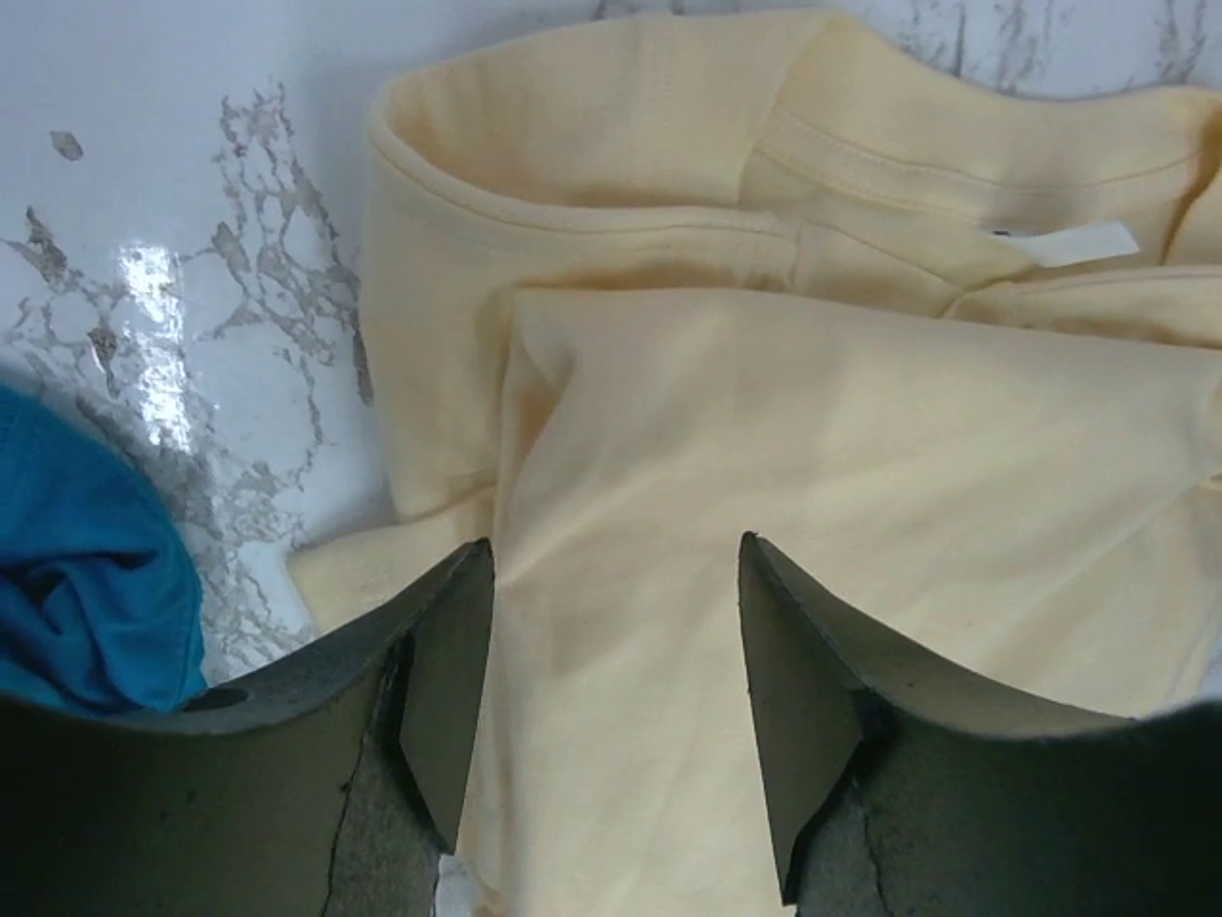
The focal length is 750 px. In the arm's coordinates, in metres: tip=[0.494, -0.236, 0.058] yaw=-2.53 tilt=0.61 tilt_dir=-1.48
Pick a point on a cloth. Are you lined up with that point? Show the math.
Cloth: pixel (100, 583)
Going straight down, the gripper lands at: (587, 520)
Offset right in the picture ≈ -0.093 m
Offset up in the picture ≈ 0.001 m
Picture right, in the arm's axes = (cos(yaw), sin(yaw)) = (cos(-2.53), sin(-2.53)) = (-0.819, -0.574)
Picture up, in the arm's axes = (-sin(yaw), cos(yaw)) = (0.574, -0.819)
Move = offset right × picture right + offset up × picture up = -0.093 × (-0.819, -0.574) + 0.001 × (0.574, -0.819) = (0.077, 0.053) m
Goal = tip + move = (0.494, -0.236) + (0.077, 0.053) = (0.571, -0.183) m
Length of the move = √(0.077² + 0.053²) = 0.093 m
Lined up (within 0.02 m)? 0.093 ≥ 0.02, so no
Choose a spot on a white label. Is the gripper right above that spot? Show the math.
White label: pixel (1100, 239)
Going straight down, the gripper lands at: (587, 520)
Offset right in the picture ≈ 0.155 m
Offset up in the picture ≈ 0.055 m
Picture right, in the arm's axes = (cos(yaw), sin(yaw)) = (cos(-2.53), sin(-2.53)) = (-0.819, -0.574)
Picture up, in the arm's axes = (-sin(yaw), cos(yaw)) = (0.574, -0.819)
Move = offset right × picture right + offset up × picture up = 0.155 × (-0.819, -0.574) + 0.055 × (0.574, -0.819) = (-0.095, -0.134) m
Goal = tip + move = (0.494, -0.236) + (-0.095, -0.134) = (0.399, -0.370) m
Length of the move = √((-0.095)² + (-0.134)²) = 0.164 m
Lined up (within 0.02 m)? 0.164 ≥ 0.02, so no
